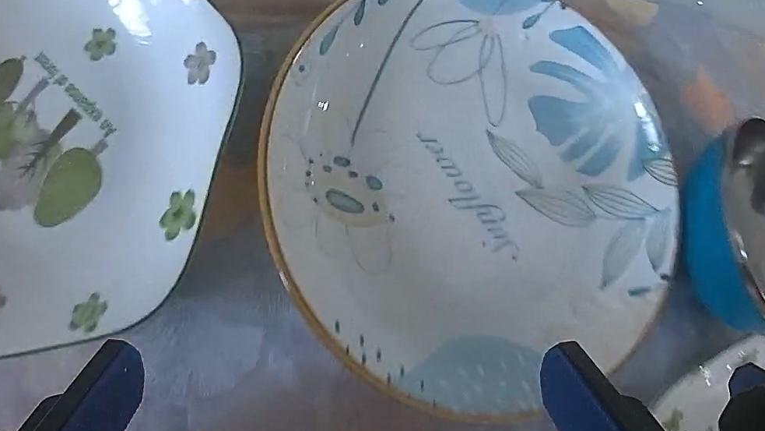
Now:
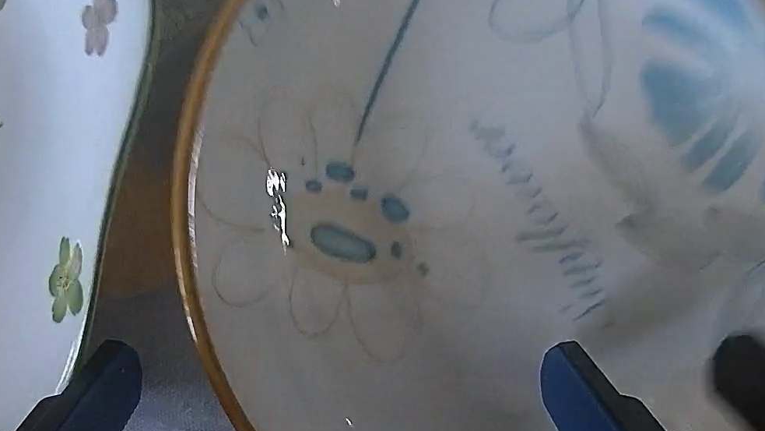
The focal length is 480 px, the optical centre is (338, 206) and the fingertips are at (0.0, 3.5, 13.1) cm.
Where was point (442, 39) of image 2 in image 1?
[400, 84]
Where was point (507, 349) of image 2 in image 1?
[449, 268]
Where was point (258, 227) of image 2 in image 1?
[298, 188]
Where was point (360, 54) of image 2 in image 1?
[353, 94]
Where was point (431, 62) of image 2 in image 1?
[394, 98]
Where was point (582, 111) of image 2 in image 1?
[487, 125]
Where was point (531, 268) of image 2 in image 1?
[459, 219]
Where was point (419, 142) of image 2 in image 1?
[387, 144]
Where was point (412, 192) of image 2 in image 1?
[383, 173]
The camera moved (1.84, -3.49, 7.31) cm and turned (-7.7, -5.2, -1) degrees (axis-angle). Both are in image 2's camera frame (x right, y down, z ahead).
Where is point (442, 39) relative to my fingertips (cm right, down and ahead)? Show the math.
In image 1: (400, 84)
Lens distortion: too large to triangulate
Depth ≈ 11.3 cm
Right of the camera ≈ 2.6 cm
Down from the camera ≈ -4.2 cm
Offset = (right, down, depth) − fingertips = (2.6, -4.2, 11.3) − (0.0, 3.5, 13.1) = (2.6, -7.7, -1.8) cm
Would the fingertips close on that exact spot? no
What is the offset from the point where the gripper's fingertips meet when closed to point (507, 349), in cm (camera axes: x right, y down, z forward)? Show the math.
In image 1: (449, 268)
Lens distortion: large, but it mostly cancels out here
With the camera's turn undone = (449, 268) rotated by (7.7, 5.2, 1) degrees = (494, 206)
Disparity in y = 206 − 349 = -143 px
Pixels from centre = 206 − 206 = 0 px
Depth = (focal length × move down − pixels from centre × move ahead) / disparity = (480 × (-3.49) − 0 × 7.31) / (-143) = (-1675.2 − 0) / (-143) = -1675.2 / (-143) = 11.7 cm
Right of the camera ≈ 4.5 cm
Down from the camera ≈ 3.8 cm
Offset = (right, down, depth) − fingertips = (4.5, 3.8, 11.7) − (0.0, 3.5, 13.1) = (4.5, 0.3, -1.4) cm
Would the fingertips close on that exact spot? maybe
